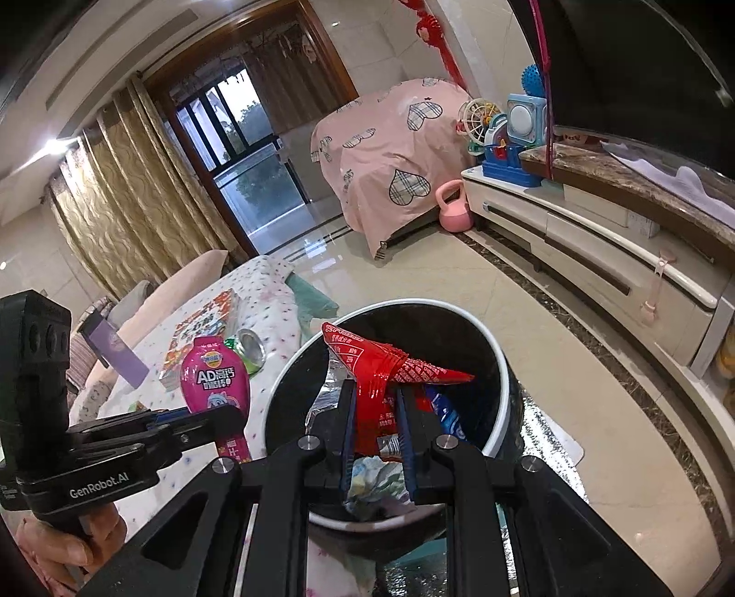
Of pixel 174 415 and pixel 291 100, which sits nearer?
pixel 174 415

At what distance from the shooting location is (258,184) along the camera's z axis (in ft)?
10.647

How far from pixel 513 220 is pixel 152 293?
2519 mm

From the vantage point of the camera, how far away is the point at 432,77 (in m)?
1.190

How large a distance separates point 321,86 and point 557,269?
3.422 metres

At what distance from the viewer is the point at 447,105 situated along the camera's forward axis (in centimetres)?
106.3

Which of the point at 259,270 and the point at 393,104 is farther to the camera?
the point at 393,104

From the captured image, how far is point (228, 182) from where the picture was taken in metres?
3.119

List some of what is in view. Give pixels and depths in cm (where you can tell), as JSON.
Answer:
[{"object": "red snack wrapper", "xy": [390, 367], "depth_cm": 11.3}, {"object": "blue wrapper", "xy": [447, 413]}]

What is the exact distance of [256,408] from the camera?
278mm

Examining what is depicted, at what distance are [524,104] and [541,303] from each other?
0.746 metres

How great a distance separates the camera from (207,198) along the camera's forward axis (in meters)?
1.881

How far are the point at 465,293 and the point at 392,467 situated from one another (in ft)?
2.974

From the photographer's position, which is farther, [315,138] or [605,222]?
[315,138]

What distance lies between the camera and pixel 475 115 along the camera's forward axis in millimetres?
986

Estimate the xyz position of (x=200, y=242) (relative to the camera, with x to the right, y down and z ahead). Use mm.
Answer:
(-1467, -613, 2013)

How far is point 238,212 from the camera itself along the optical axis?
10.953 ft

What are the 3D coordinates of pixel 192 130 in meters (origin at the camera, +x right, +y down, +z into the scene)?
(-2.425, -2.475, 2.597)
